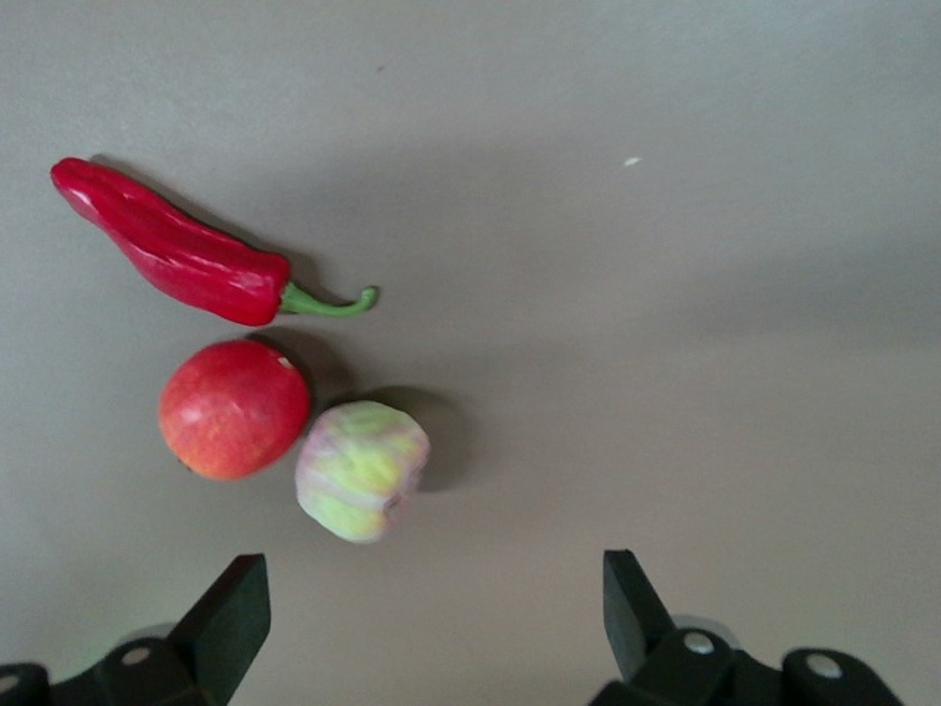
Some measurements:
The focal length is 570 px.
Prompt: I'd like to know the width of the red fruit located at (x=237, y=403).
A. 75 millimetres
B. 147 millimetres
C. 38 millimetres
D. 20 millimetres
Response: A

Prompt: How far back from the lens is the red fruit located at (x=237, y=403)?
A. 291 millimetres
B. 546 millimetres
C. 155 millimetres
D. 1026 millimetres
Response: A

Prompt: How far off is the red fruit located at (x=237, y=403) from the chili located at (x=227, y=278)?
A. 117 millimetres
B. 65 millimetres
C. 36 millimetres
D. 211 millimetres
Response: B

